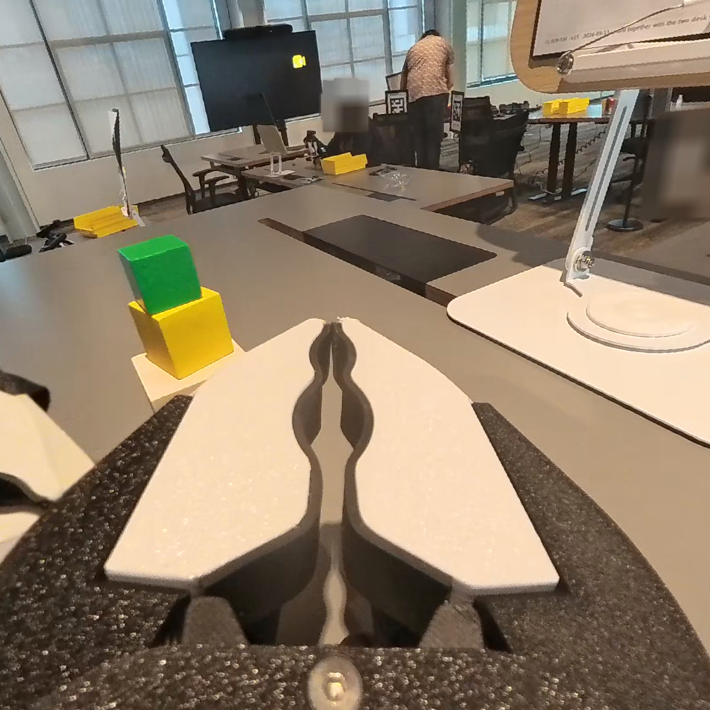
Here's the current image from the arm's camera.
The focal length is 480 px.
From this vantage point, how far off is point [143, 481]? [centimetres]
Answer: 7.4 cm
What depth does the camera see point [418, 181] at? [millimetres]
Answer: 3035 mm
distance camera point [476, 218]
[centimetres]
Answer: 310.4 cm
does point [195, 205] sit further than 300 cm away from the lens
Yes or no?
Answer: yes
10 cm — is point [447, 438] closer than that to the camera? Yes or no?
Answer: yes
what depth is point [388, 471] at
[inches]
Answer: 3.1 in
